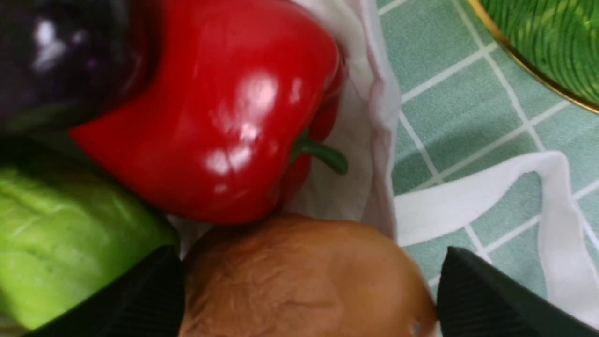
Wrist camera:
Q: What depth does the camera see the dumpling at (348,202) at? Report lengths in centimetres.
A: not found
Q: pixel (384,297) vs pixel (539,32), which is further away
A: pixel (539,32)
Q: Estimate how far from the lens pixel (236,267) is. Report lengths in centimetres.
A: 12.1 cm
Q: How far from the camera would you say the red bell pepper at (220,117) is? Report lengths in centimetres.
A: 11.7 cm
